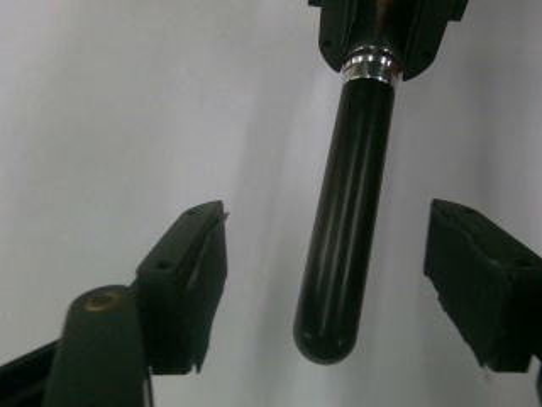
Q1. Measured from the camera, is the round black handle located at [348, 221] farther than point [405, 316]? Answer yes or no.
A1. No

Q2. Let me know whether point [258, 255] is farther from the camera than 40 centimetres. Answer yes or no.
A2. No

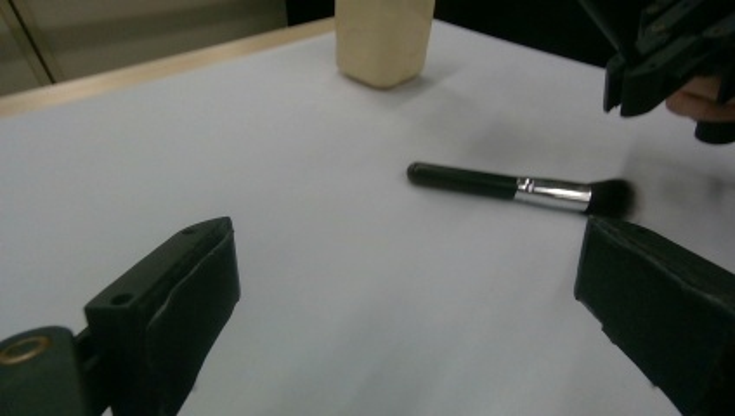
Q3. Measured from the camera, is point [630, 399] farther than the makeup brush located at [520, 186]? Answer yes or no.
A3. No

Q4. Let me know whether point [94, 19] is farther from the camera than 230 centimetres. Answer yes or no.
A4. No

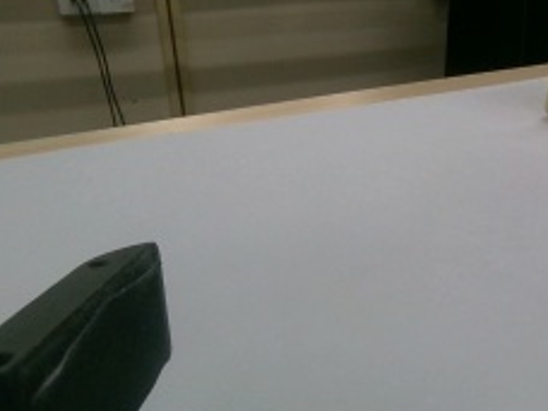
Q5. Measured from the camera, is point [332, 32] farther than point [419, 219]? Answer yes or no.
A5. Yes

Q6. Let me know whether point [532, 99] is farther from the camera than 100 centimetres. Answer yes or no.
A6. No

